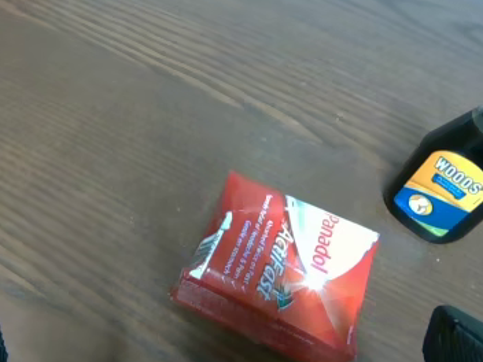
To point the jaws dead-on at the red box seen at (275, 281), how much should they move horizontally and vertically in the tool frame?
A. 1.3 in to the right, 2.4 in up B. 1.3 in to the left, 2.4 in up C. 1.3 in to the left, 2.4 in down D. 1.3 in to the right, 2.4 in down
D
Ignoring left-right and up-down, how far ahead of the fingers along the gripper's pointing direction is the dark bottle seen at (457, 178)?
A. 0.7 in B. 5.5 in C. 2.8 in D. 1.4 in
B
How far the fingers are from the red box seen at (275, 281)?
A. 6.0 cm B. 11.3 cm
B
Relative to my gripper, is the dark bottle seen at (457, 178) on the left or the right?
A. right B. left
A
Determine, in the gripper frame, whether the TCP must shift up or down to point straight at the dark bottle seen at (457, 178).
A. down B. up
A
